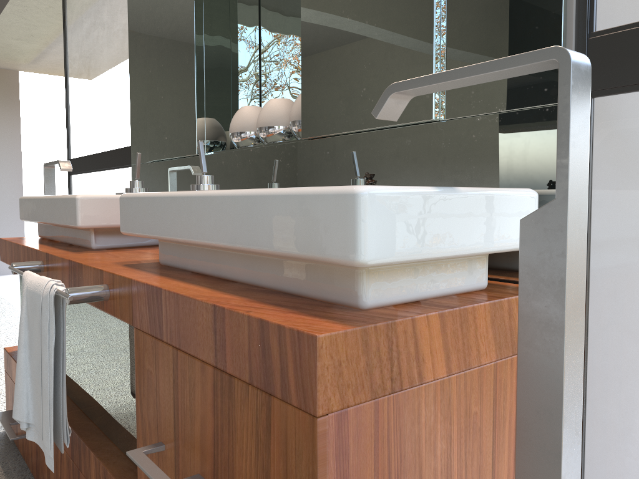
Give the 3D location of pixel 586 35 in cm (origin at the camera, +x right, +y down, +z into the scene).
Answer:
(39, -29, 81)

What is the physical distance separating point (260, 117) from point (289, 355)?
104 cm

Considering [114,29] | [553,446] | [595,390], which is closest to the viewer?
[553,446]

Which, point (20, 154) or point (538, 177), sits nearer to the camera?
point (538, 177)

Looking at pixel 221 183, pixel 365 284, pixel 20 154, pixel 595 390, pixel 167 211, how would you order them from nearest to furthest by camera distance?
pixel 365 284
pixel 167 211
pixel 221 183
pixel 595 390
pixel 20 154

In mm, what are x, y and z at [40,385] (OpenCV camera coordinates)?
(-559, 305, 1110)

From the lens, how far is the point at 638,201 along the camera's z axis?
4707 millimetres

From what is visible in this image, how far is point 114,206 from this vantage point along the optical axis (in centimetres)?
147

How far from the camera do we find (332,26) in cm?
119

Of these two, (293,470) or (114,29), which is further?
(114,29)

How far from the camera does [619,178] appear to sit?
468 centimetres

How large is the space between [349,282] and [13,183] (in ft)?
21.9

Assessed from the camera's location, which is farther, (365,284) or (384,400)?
(365,284)

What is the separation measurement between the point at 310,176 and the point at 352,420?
2.62ft

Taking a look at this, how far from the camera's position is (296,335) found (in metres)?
0.57

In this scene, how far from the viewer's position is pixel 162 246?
1109 mm

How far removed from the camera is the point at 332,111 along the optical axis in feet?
3.94

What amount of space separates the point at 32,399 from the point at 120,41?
724cm

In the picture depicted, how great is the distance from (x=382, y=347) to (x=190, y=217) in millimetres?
427

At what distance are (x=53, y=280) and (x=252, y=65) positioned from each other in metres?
1.02

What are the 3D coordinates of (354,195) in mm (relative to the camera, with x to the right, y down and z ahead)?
(37, -41, 583)

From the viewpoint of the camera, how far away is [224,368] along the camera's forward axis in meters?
0.70

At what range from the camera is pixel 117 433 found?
1.20 metres
